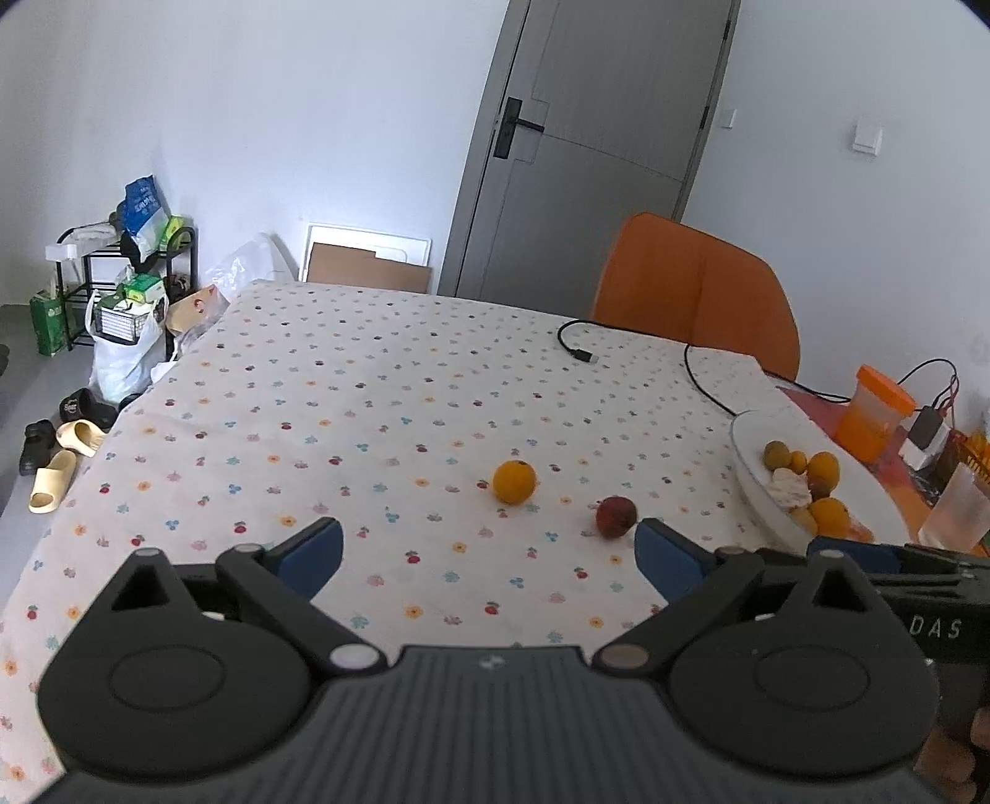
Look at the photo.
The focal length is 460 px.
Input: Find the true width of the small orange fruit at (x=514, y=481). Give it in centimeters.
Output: Approximately 2.6 cm.
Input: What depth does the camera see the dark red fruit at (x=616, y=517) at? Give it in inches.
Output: Approximately 10.0 in.
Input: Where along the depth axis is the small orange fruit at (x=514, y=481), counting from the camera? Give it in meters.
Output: Approximately 0.260 m.
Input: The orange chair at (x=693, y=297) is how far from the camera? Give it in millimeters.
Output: Approximately 788 mm.
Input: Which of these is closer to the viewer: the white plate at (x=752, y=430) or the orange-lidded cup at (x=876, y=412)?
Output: The white plate.
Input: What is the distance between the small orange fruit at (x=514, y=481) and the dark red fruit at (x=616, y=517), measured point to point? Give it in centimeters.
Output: Approximately 6.3 cm.
